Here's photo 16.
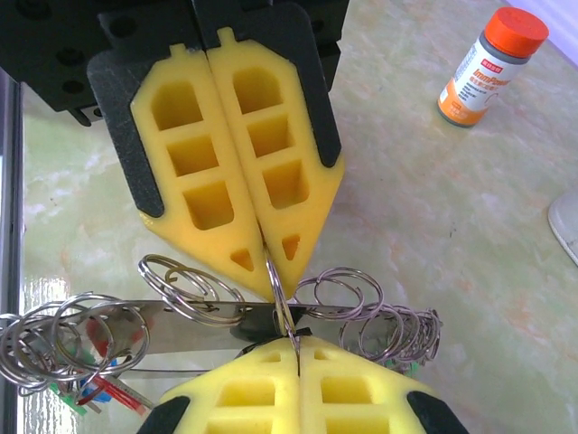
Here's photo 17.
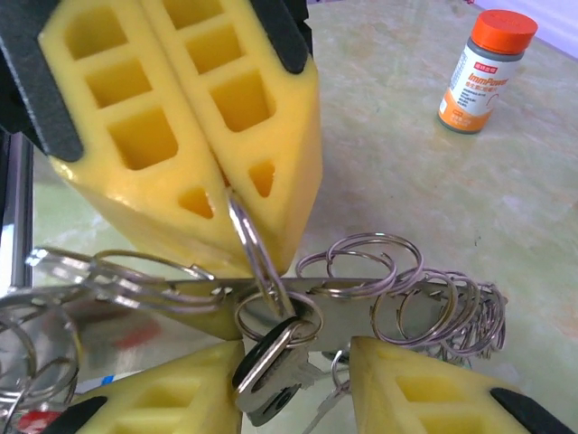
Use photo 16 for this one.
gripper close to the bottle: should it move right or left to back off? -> Left.
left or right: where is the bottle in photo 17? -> Right.
